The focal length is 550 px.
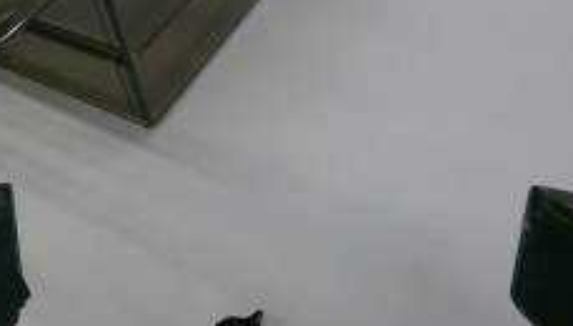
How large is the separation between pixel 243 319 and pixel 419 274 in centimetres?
5.5

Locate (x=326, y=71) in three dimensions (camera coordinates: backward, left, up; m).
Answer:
(-0.220, -0.015, 0.036)

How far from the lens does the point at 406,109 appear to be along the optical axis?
208mm

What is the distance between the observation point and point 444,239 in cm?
17.6

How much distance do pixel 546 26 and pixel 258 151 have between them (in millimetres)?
128

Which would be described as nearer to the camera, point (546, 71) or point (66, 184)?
point (66, 184)

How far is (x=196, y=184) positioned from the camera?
0.623 feet

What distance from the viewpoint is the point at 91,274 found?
0.557ft

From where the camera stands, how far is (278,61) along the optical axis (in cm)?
22.5

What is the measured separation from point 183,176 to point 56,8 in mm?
71

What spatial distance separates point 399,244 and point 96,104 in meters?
0.126

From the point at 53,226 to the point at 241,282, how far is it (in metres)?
0.069

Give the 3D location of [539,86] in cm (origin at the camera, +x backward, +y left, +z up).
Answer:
(-21.2, -9.1, 2.8)

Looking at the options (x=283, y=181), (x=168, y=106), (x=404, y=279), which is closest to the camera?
(x=404, y=279)

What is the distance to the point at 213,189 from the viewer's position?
18.9 centimetres

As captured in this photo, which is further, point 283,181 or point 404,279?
point 283,181

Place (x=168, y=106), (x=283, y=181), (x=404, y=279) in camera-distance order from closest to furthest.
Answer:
(x=404, y=279), (x=283, y=181), (x=168, y=106)

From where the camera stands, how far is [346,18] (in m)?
0.238

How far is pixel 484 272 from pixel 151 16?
0.433 feet

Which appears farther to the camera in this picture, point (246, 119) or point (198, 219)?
point (246, 119)

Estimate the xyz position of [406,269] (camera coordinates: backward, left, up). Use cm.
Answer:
(-17.0, -3.6, -3.2)

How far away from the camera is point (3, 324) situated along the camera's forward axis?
76 millimetres

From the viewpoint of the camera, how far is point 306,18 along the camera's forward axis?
240 millimetres
